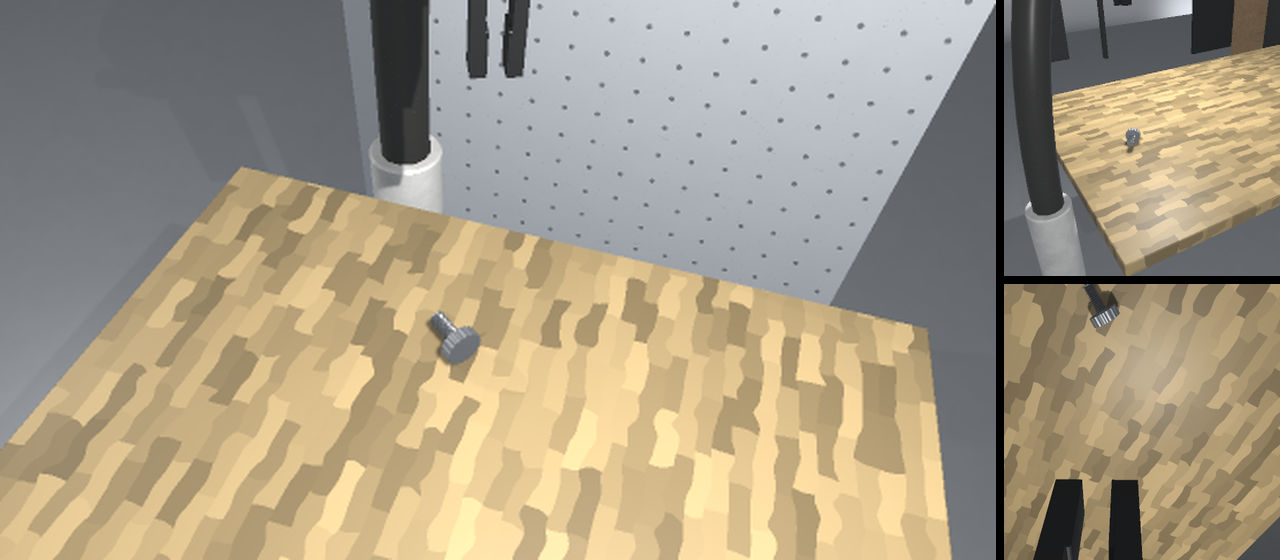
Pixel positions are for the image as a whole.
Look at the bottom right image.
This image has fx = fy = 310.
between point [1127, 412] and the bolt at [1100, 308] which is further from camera That's point [1127, 412].
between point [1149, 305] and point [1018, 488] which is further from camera That's point [1018, 488].
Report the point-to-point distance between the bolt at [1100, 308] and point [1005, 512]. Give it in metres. Roughly 0.433 meters in a straight line.
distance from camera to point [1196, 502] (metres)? Point [1196, 502] sits about 0.587 meters away.
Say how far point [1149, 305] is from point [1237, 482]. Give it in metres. The distance is about 0.346 meters.
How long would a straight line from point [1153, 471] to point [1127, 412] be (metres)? They're about 0.125 meters apart.
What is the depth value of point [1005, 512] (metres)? Around 0.587 meters.
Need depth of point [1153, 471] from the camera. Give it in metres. That's 0.549 meters.
